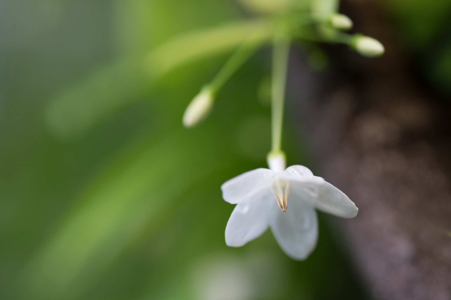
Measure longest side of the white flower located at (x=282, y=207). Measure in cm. about 1.7 cm
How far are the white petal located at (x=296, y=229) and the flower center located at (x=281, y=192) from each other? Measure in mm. about 6 mm
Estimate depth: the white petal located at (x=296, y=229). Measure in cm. about 5.8 cm
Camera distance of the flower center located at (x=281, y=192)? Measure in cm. about 5.6 cm
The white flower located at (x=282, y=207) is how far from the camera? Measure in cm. about 5.5 cm
